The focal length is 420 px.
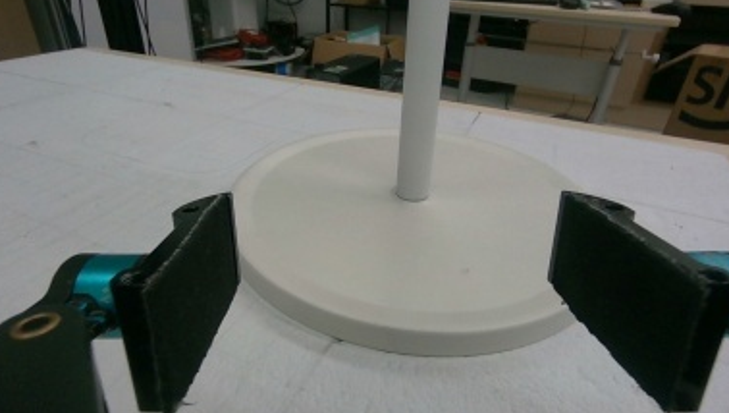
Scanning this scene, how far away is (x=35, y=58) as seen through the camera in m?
0.543

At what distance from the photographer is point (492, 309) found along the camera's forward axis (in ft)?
0.548

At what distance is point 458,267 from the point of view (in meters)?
0.189

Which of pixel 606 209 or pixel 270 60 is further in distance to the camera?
pixel 270 60

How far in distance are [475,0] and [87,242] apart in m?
1.506

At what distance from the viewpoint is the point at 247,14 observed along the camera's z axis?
2.864m

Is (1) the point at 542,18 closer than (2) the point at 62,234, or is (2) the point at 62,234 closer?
(2) the point at 62,234

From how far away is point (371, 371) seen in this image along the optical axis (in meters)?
0.153

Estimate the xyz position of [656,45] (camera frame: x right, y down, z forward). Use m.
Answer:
(1.392, -0.769, 2.018)

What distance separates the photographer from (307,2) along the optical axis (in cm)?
315.2

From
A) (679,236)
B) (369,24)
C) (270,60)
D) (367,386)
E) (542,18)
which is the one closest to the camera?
(367,386)

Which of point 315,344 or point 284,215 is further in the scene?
point 284,215

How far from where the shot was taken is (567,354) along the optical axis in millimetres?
164

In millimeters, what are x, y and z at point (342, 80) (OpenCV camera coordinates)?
(-88, -499, 1647)

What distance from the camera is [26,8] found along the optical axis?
1597 millimetres

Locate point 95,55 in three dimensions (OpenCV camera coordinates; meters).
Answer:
(-0.380, -0.214, 0.573)

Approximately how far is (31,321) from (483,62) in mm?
1921

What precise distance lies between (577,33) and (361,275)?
8.008ft

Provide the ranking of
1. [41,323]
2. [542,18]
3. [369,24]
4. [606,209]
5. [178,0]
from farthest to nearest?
[369,24]
[178,0]
[542,18]
[606,209]
[41,323]

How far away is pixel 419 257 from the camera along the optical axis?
0.194 m

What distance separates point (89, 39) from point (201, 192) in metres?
1.405

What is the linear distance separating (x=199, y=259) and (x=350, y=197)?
0.163 meters

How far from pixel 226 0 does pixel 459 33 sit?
152.9 centimetres
